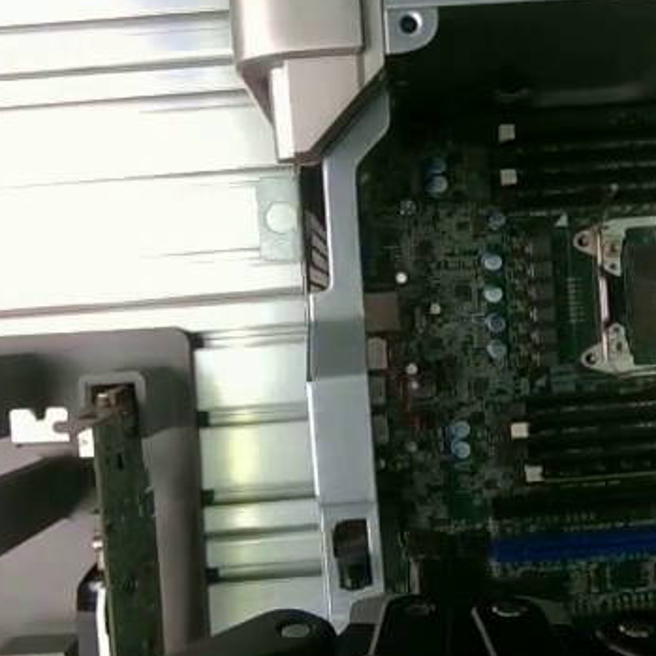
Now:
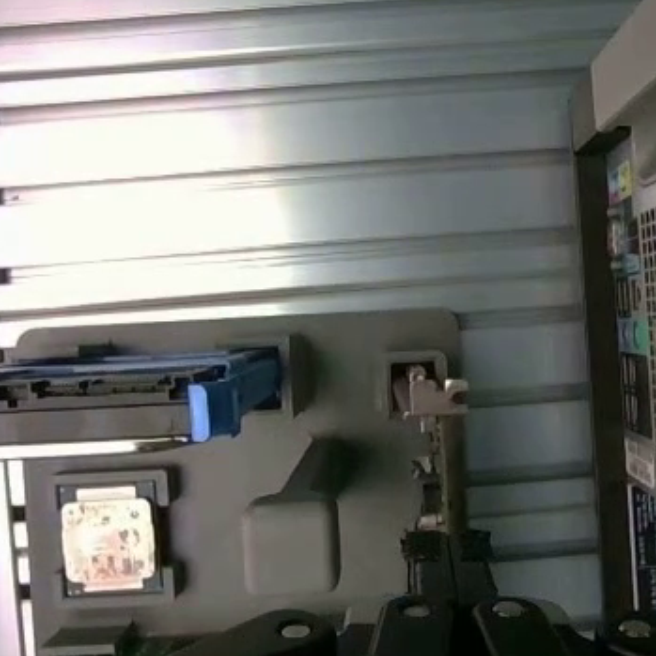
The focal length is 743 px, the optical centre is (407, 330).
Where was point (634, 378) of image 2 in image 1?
hidden
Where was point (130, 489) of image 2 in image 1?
out of view
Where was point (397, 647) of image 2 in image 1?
on the gripper
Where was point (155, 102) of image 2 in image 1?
out of view
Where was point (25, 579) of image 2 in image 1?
out of view
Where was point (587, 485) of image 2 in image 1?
hidden
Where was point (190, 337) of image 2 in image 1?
out of view
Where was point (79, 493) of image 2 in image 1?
out of view
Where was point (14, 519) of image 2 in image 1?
out of view
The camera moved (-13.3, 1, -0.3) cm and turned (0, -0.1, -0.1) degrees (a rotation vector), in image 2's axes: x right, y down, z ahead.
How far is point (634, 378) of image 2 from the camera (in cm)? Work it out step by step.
Match in image 1: hidden, so can't triangulate
Estimated depth ≈ 33.9 cm
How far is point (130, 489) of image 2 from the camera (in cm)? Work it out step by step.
Match in image 1: out of view, so can't triangulate
Estimated depth ≈ 35.3 cm
